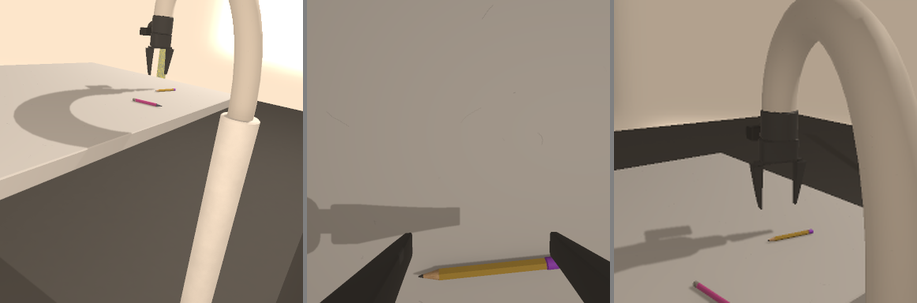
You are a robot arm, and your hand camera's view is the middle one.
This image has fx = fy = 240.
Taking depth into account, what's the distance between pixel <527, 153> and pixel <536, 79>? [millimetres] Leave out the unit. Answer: 48
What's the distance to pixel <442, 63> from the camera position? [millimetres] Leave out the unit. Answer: 153
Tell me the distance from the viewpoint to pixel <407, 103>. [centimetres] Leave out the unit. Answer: 15
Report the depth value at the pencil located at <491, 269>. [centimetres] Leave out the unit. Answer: 16
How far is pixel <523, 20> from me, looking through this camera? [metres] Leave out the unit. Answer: 0.15
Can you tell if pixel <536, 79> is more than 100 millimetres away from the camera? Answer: yes
